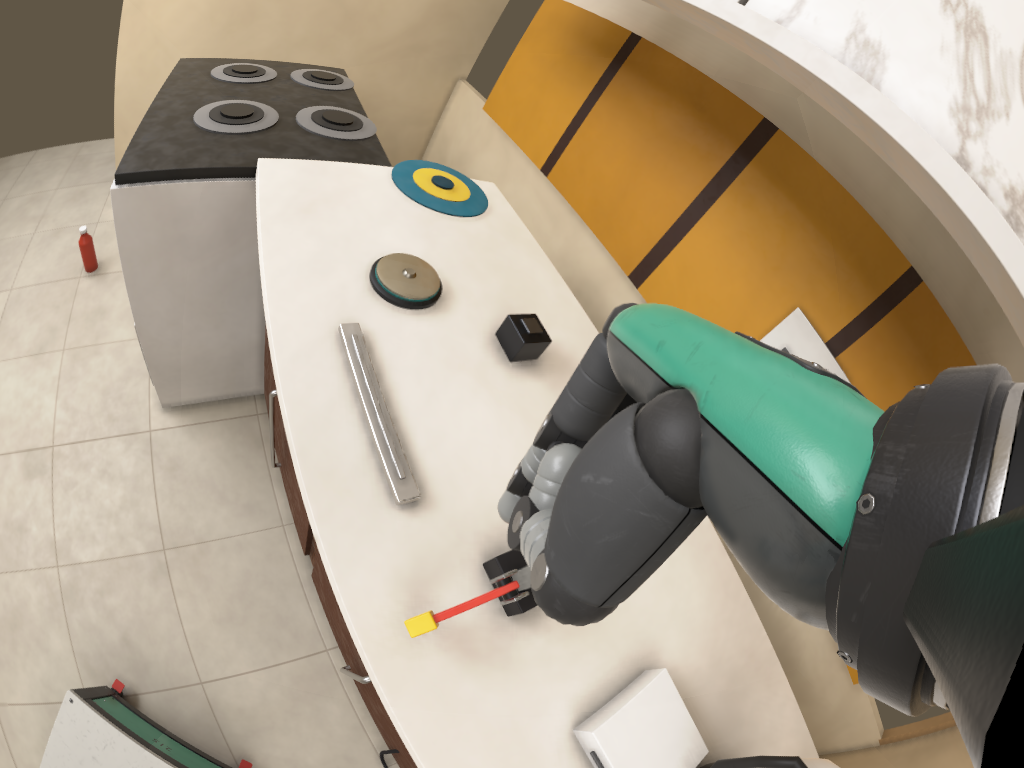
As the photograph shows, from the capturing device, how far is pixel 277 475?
46.78 inches

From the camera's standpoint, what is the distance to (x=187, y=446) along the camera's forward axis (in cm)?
106.9

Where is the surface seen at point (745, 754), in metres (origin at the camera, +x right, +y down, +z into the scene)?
(0.375, 0.595, 0.414)

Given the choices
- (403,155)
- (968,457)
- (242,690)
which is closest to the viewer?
(968,457)

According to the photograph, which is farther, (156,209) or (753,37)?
(156,209)

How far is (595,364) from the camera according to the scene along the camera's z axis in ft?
0.530

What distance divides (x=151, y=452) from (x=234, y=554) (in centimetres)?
43.8

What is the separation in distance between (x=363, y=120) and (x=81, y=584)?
1.582m

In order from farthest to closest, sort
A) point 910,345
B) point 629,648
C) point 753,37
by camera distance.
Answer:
point 910,345
point 629,648
point 753,37

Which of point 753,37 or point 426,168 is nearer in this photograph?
point 753,37

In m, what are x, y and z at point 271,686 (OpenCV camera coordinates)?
(-0.662, 0.833, 0.816)

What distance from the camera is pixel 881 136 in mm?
226

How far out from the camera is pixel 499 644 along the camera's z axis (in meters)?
0.404

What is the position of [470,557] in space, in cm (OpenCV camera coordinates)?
(-4.8, 19.9, 45.4)

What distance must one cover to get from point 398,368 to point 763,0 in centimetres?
66.8

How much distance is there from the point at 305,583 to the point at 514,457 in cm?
91.9

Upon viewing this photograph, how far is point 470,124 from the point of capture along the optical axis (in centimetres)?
173.4

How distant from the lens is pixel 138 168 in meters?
0.523

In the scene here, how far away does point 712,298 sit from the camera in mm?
947

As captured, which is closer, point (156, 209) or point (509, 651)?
point (509, 651)

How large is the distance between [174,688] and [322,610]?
1.757 ft

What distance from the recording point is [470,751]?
315 millimetres

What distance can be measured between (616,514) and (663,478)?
0.048 ft
